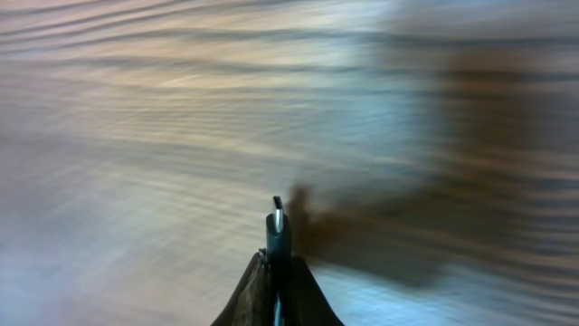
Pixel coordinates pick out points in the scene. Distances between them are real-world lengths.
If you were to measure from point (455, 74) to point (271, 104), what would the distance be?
50 mm

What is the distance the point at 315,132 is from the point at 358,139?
0.01 metres

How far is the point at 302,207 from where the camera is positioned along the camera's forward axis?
0.319ft

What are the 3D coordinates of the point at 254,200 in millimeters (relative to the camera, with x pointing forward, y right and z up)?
(104, -11, -14)

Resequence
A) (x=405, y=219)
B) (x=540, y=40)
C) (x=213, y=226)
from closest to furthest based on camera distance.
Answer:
(x=540, y=40) < (x=405, y=219) < (x=213, y=226)

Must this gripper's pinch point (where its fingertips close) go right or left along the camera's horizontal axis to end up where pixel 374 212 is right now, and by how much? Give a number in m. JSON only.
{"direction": "right", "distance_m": 0.026}

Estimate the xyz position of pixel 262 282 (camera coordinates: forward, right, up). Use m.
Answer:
(0.071, -0.006, -0.030)

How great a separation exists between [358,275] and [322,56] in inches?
2.72

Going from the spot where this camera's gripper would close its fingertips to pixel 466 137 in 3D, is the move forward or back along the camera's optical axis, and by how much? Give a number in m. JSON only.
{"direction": "back", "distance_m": 0.023}

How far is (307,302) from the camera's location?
62 millimetres

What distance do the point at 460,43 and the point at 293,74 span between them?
1.68 inches

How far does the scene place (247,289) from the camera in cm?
6.8

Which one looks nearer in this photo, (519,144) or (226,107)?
(519,144)

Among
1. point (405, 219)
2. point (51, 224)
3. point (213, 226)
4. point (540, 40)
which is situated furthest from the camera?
point (51, 224)

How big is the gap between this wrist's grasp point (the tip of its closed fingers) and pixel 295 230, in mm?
13

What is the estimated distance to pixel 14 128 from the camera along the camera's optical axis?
157mm

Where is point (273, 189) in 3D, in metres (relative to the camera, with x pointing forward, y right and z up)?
(0.100, -0.004, -0.010)

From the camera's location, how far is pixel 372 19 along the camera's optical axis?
7.4cm

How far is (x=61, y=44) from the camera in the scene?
12.4cm

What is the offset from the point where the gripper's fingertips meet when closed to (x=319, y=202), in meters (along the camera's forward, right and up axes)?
(-0.001, 0.011, 0.022)

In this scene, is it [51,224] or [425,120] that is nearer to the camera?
[425,120]

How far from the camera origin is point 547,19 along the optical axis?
0.06 m

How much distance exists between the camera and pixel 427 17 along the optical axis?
69 millimetres

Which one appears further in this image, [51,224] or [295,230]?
[51,224]

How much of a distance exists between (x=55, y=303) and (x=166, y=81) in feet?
0.64

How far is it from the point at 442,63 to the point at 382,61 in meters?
0.01

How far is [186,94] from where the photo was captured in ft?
0.34
